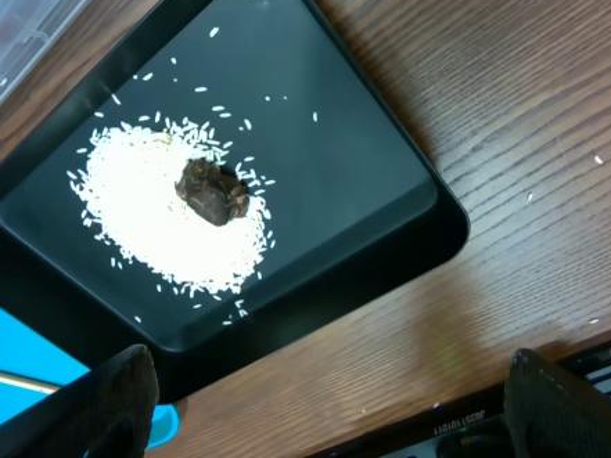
From the end effector fingertips to the black tray near <333, 140> it is 0.178 metres.
